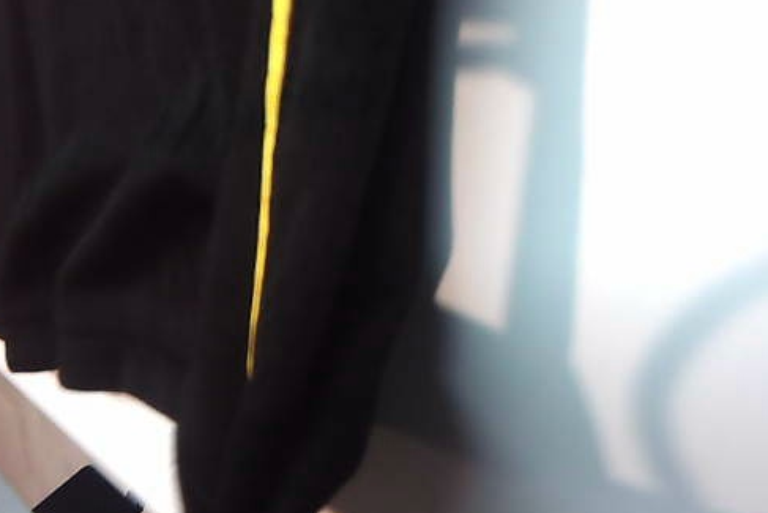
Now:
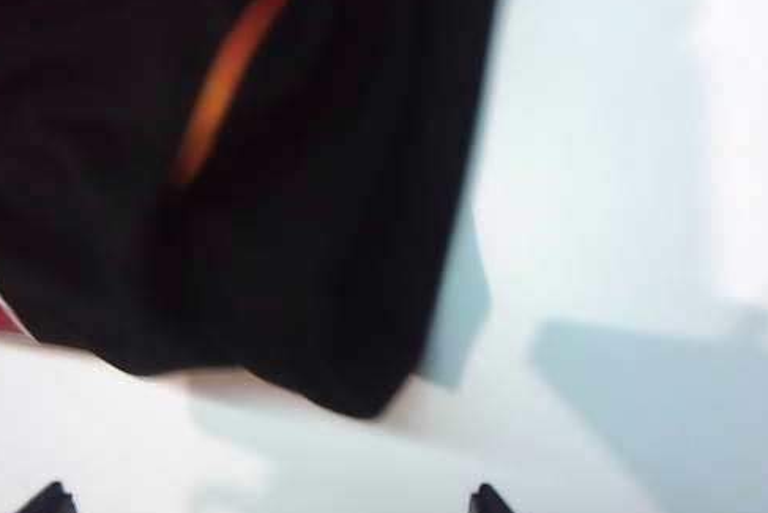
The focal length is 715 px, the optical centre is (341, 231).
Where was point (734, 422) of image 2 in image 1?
out of view
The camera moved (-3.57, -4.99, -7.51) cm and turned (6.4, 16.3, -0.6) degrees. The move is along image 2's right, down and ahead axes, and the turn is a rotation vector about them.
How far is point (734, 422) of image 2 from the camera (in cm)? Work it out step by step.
In image 1: out of view, so can't triangulate
Estimated depth: about 14.0 cm
